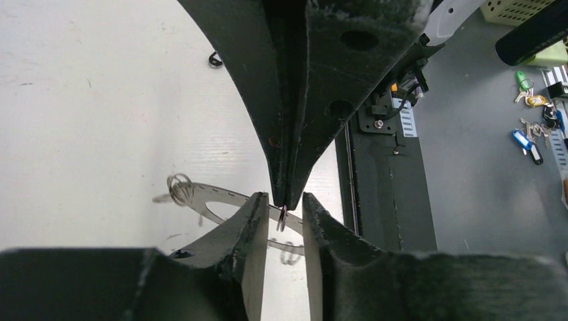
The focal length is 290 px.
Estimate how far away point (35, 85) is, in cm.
36.3
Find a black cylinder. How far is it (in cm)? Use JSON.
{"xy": [543, 30], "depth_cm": 56.1}
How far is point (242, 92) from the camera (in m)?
0.098
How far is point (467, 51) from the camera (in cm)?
60.9
